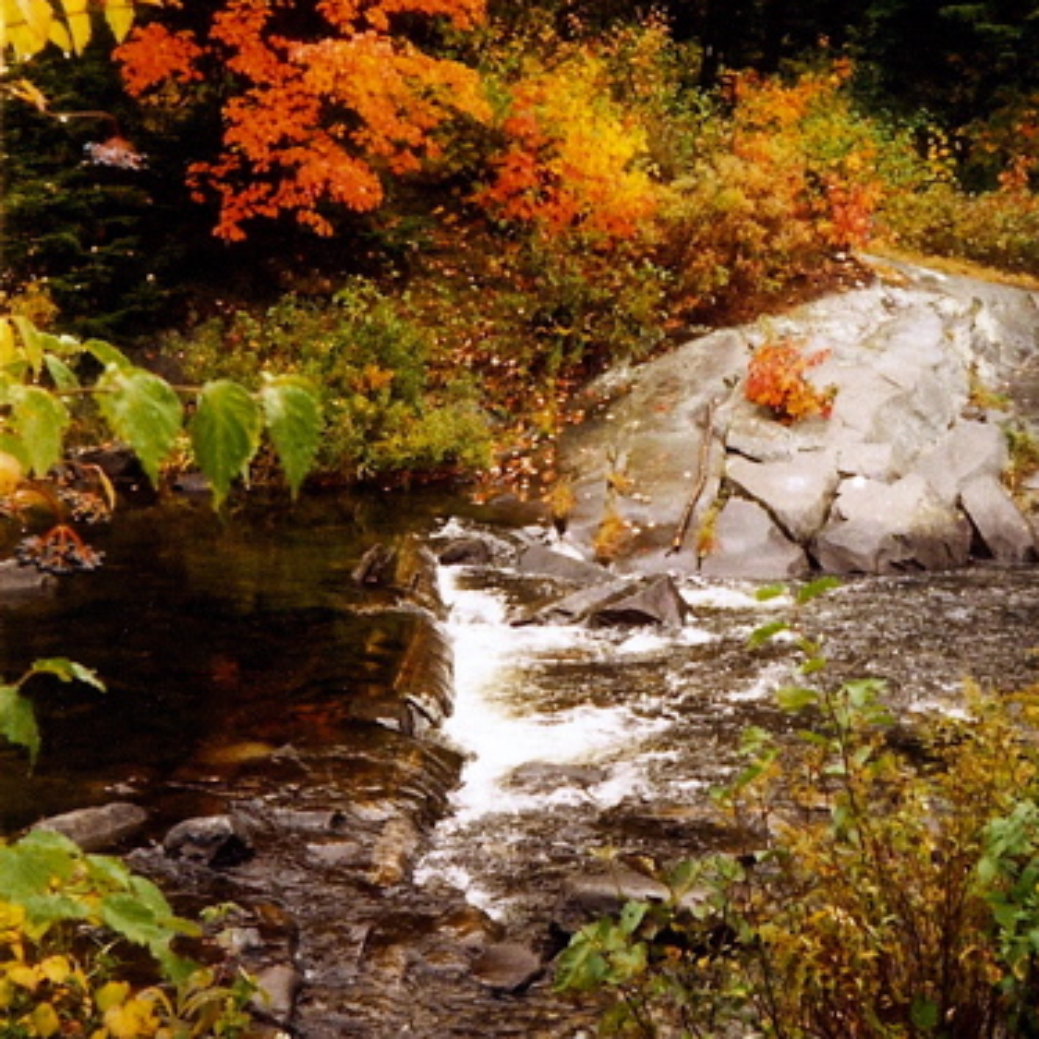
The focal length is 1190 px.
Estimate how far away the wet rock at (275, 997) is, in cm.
473.0
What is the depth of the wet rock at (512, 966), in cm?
510.2
